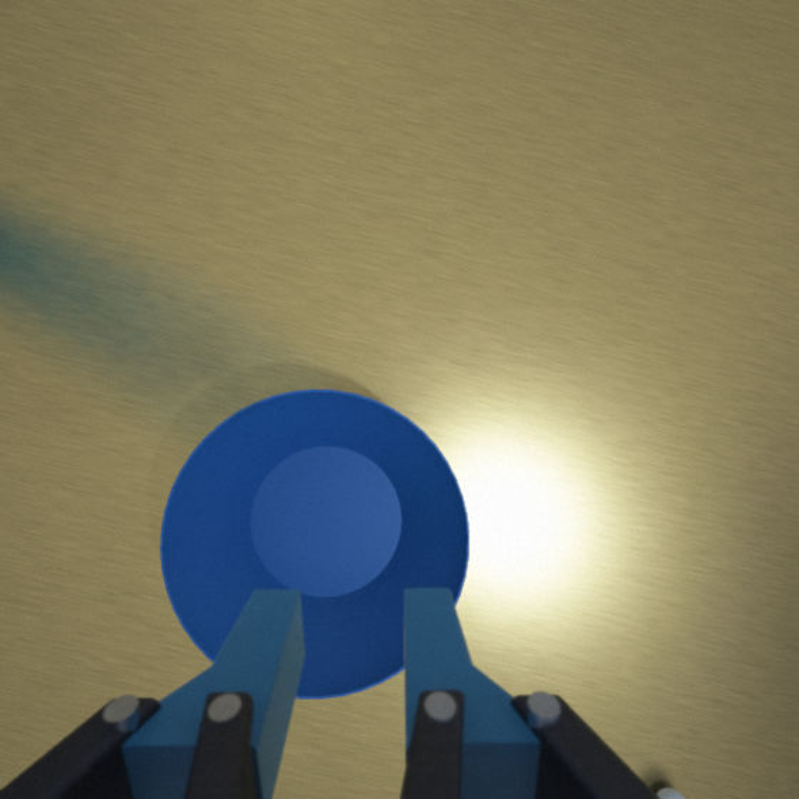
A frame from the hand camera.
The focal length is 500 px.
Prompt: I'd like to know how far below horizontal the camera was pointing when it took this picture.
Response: 86°

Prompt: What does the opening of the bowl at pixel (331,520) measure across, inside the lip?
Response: 0.167 m

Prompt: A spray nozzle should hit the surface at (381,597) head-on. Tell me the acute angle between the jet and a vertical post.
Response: 55°

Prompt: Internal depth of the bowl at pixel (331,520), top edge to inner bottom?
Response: 0.055 m

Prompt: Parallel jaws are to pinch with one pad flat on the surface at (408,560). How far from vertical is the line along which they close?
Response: 55°

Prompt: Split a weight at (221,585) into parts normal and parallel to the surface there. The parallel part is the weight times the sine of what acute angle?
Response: 57°

